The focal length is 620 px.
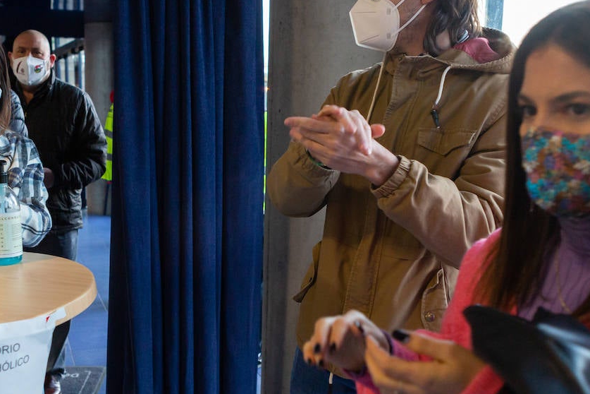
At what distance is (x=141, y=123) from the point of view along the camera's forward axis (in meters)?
1.99

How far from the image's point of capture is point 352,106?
58.5 inches

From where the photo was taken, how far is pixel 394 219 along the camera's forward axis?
121 centimetres

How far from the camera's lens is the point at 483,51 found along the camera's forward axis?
4.47 ft

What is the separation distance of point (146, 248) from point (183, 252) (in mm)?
139

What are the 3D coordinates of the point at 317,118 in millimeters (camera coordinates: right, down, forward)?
(41, -148, 1192)

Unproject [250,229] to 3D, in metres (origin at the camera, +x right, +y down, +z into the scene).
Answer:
(-0.16, 0.11, 2.20)

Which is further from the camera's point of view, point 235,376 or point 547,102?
point 235,376

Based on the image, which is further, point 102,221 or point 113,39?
point 102,221

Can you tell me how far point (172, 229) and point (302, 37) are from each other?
32.3 inches

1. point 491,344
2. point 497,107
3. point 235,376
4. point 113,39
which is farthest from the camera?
point 235,376

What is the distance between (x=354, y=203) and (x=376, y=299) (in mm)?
220

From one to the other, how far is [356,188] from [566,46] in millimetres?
738

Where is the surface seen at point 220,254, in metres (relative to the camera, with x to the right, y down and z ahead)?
(-0.26, 0.20, 2.18)

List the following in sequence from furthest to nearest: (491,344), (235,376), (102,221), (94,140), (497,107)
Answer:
1. (102,221)
2. (94,140)
3. (235,376)
4. (497,107)
5. (491,344)

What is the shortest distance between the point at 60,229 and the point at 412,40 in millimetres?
1815

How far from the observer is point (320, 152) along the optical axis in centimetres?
119

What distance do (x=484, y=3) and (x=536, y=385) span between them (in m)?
1.15

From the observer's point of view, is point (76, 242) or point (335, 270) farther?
point (76, 242)

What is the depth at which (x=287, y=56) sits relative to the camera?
230 centimetres

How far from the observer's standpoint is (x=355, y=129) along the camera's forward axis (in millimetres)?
1134

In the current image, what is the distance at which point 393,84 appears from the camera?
141cm

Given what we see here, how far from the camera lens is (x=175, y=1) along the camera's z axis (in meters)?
2.02
